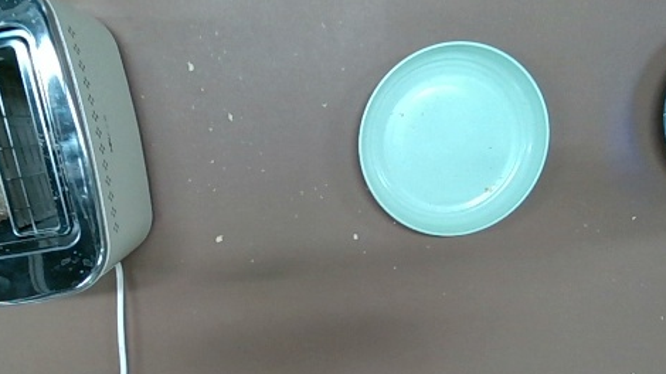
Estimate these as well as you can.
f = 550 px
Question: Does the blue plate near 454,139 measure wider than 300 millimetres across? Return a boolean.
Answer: false

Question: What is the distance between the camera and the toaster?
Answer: about 399 millimetres

